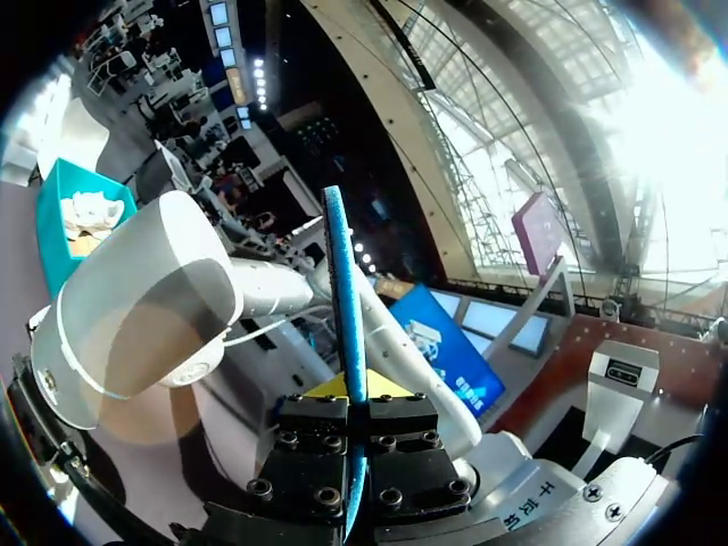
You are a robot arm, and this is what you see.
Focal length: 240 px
Query: Pixel 546,324 vs pixel 270,129: is the first one farther from the camera?
a. No b. Yes
Result: a.
Query: How far does the camera sit from pixel 222,138?
a. 7.48 meters b. 1.13 meters c. 3.98 meters d. 2.12 meters
Result: c.
Query: Not the pixel distance, the real one: how far is pixel 546,324 from pixel 270,129?
a. 1.36 meters b. 2.92 meters c. 6.27 meters
Result: c.
Query: How far does pixel 560,342 lie from the point of view of this shot?
a. 3.05 meters b. 1.93 meters
Result: b.
Query: Please report the distance between the lens and pixel 481,243.
a. 1.01 meters b. 4.86 meters c. 2.21 meters d. 10.67 meters
Result: b.
Query: How far apart, point to point, are pixel 481,243 and pixel 405,129?
a. 1.84 meters b. 3.01 meters c. 4.94 meters d. 1.12 meters
Result: b.
